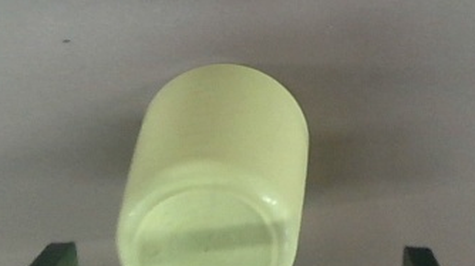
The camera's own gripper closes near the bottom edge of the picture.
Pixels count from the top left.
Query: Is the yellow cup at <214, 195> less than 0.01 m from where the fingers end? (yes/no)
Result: No.
